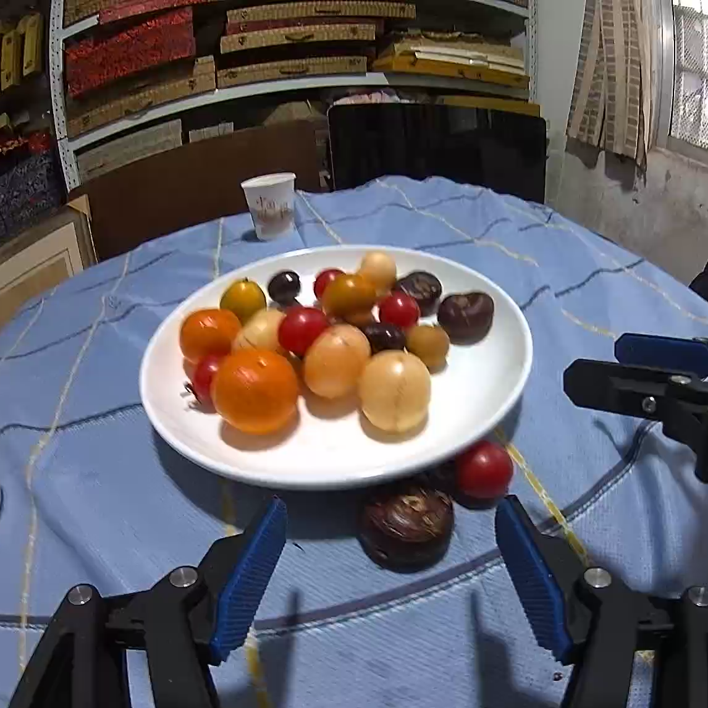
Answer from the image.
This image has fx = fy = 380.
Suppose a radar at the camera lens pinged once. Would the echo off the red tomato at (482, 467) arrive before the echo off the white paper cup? Yes.
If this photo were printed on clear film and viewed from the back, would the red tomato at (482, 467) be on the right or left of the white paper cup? Left.
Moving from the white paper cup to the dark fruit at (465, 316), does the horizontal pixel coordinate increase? Yes.
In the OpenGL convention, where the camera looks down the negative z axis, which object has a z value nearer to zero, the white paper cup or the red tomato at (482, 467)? The red tomato.
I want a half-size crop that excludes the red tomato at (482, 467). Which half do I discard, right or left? Right.
